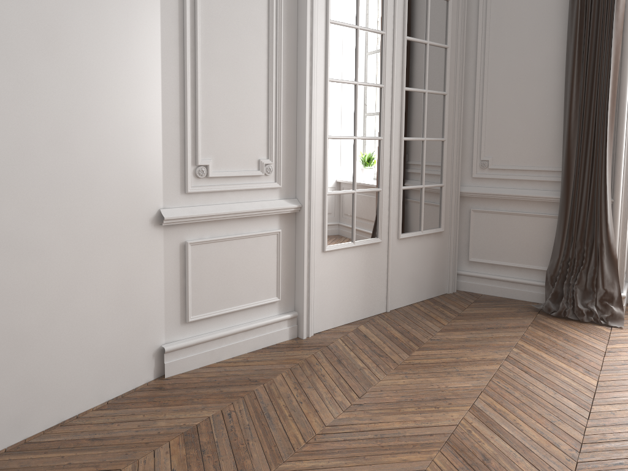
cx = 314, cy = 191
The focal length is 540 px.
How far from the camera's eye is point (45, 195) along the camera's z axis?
2.08 metres

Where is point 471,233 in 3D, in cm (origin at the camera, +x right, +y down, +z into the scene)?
(121, 32, 417)

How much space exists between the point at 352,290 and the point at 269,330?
655mm

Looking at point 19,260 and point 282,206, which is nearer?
point 19,260

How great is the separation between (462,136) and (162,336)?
268 cm

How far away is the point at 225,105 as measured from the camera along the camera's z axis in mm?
2767

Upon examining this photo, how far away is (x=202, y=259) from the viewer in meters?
2.74

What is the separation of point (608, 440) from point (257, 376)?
1518 mm

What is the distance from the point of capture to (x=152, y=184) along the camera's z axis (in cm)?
252

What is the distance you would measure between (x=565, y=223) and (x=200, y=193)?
8.21ft

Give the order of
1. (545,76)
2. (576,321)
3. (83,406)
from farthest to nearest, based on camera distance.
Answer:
1. (545,76)
2. (576,321)
3. (83,406)

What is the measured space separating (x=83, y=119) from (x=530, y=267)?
10.5 feet

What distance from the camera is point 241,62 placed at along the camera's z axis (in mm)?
2813

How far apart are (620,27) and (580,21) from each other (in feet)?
0.86

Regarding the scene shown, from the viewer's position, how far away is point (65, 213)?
2152mm

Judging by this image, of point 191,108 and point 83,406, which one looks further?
point 191,108

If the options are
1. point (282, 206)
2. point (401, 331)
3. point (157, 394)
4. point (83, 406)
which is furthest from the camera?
point (401, 331)

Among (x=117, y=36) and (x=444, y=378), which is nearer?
(x=117, y=36)

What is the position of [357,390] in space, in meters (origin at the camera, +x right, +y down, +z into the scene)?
(0.20, 0.92, 2.51)

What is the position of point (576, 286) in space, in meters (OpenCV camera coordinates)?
(1.76, 0.64, 3.62)

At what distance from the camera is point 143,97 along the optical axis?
2445mm

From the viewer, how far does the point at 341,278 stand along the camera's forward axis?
336 cm

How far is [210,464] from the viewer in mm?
1921
